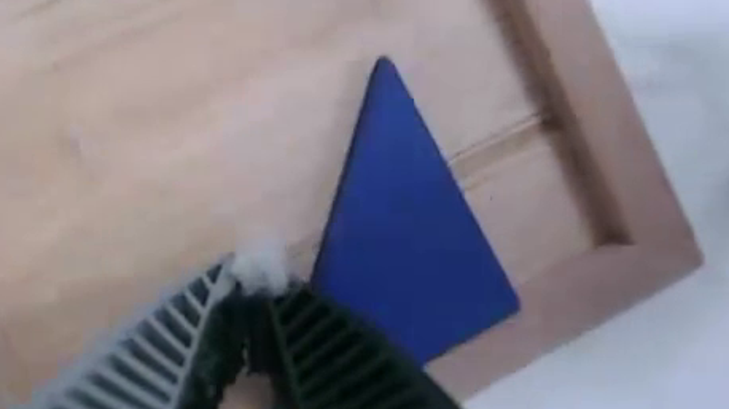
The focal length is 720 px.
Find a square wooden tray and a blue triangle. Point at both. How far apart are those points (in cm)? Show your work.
Square wooden tray: pixel (89, 7), depth: about 11.7 cm
Blue triangle: pixel (408, 260), depth: about 12.4 cm
Gap in the image plane: about 6.8 cm
Depth gap = 12.4 - 11.7 = 0.7 cm
Distance = sqrt(gap in the image plane^2 + depth gap^2) = sqrt(6.8^2 + 0.7^2) = 6.8 cm
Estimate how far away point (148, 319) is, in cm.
10.5
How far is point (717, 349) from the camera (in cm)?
13.3
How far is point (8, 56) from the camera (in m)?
0.116
